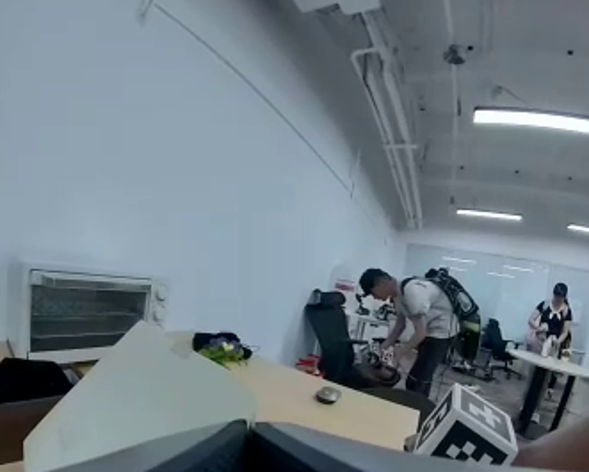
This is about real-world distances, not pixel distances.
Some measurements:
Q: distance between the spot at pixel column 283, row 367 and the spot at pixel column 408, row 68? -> 343 centimeters
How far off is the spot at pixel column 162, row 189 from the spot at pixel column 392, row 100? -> 231 centimeters
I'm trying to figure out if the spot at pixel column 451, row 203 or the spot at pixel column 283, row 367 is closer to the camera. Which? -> the spot at pixel column 283, row 367
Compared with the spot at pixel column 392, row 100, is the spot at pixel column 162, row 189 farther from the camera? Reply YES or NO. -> NO
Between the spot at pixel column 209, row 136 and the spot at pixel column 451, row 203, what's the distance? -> 533 centimeters
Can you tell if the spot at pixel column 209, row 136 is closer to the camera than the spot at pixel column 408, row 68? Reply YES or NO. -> YES
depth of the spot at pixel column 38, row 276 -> 42 centimeters
